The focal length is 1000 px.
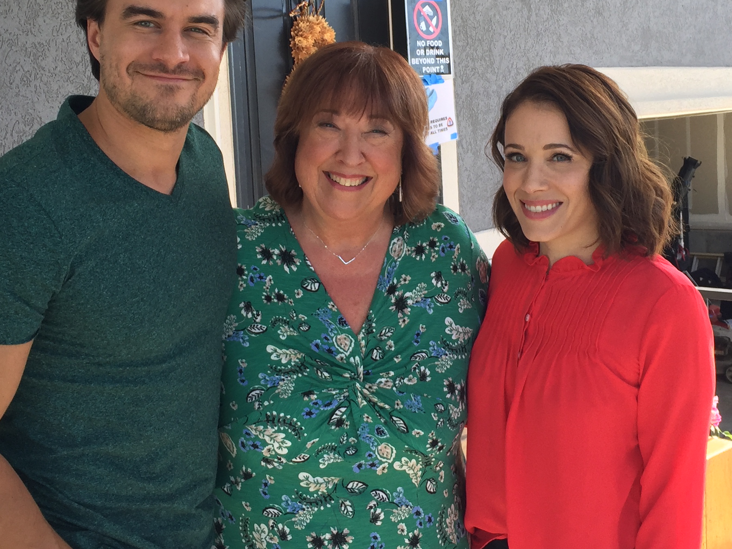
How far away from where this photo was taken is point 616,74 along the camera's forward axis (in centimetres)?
515

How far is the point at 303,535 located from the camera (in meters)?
1.64

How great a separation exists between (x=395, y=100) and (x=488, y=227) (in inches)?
102

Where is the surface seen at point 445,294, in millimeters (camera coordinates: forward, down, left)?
(1806, 34, -144)

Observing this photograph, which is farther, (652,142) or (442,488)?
(652,142)

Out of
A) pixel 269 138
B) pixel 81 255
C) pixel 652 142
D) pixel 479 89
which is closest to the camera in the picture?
pixel 81 255

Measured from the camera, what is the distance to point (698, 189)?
12.9m

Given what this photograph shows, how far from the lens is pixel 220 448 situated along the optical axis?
1.71m

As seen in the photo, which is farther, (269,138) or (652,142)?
(652,142)

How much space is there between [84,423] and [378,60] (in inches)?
30.7

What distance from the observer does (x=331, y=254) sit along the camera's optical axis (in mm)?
1778

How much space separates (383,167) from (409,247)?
0.52 ft

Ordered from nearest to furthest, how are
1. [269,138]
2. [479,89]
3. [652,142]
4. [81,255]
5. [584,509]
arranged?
1. [81,255]
2. [584,509]
3. [269,138]
4. [479,89]
5. [652,142]

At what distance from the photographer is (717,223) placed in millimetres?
12746

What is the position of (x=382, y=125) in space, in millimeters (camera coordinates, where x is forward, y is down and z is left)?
(1745, -263, -30)

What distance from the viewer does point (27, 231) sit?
4.45 feet

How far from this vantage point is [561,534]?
1.70 metres

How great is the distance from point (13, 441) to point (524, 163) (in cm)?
93

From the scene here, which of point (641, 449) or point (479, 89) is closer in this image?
point (641, 449)

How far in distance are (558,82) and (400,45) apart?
2.19 meters

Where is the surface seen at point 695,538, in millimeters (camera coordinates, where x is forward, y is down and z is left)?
(1625, 418, -525)

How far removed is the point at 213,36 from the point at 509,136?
1.78ft

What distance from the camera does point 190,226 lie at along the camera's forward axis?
5.23 feet
